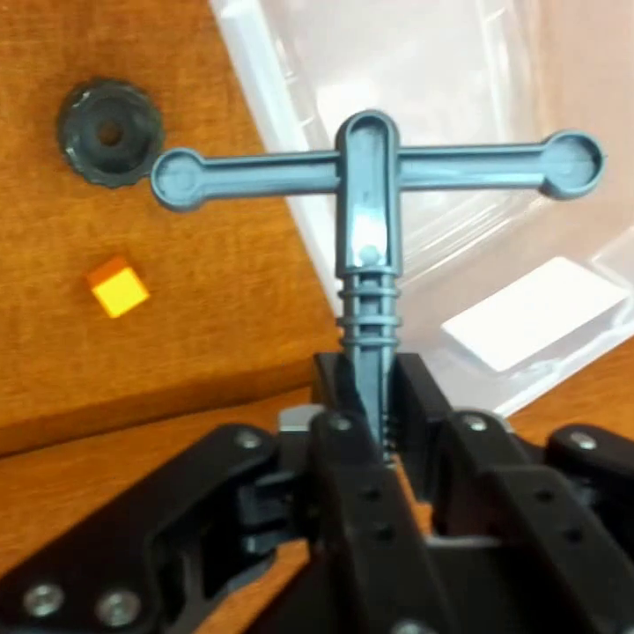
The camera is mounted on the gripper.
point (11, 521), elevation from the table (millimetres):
53
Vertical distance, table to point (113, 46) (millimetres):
0
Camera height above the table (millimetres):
399
